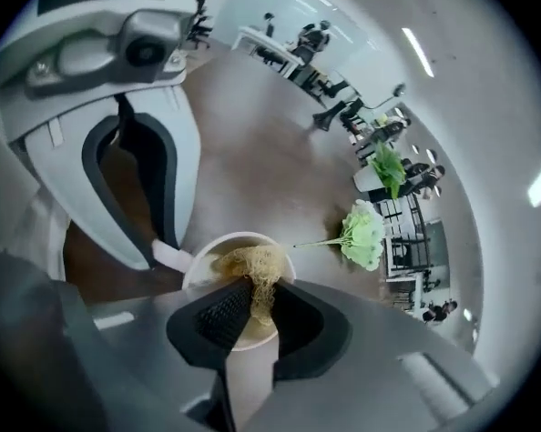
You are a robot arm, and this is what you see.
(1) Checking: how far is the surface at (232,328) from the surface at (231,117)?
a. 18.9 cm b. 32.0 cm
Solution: b
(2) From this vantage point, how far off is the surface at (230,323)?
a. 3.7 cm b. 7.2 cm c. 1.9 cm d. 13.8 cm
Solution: b
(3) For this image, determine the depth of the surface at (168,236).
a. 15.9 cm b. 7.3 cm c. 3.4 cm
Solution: b
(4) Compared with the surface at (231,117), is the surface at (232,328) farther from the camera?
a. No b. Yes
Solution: a
